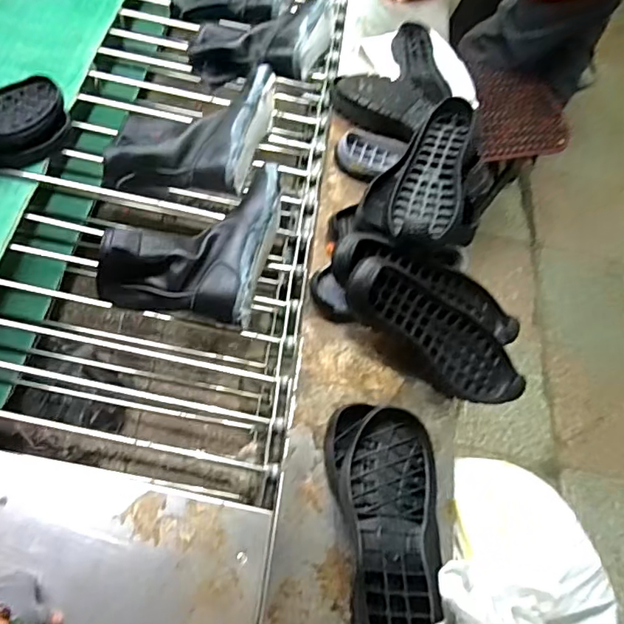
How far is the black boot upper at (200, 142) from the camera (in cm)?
95.3
